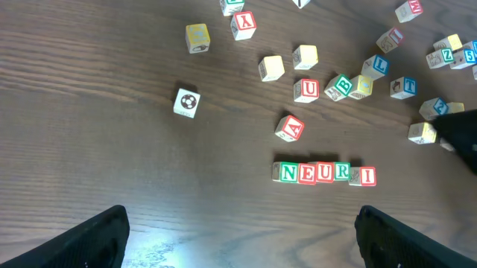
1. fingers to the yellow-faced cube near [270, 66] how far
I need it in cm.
~31.6 centimetres
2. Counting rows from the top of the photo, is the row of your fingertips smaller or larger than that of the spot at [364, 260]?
smaller
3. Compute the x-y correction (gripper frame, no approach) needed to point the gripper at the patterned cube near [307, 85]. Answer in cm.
10.8 centimetres to the right, 2.8 centimetres down
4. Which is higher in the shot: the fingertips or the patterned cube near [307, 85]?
the patterned cube near [307, 85]
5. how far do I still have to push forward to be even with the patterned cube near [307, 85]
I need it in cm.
~31.2 centimetres
